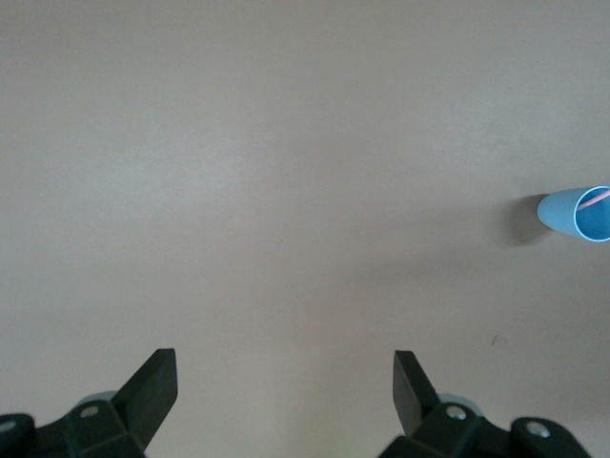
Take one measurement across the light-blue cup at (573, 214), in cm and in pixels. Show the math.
Real span ≈ 7.0 cm
Edge pixels: (573, 189), (573, 236)
Apparent span = 236 - 189 = 47 px
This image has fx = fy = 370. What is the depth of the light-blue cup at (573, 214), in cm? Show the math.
Distance = focal length · real span / apparent span = 370 · 7.0 / 47 = 55.1 cm
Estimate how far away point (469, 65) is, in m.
0.584
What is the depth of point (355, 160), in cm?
60.2
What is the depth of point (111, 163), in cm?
60.1
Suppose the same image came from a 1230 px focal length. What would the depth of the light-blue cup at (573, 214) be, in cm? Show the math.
Distance = focal length · real span / apparent span = 1230 · 7.0 / 47 = 183.2 cm
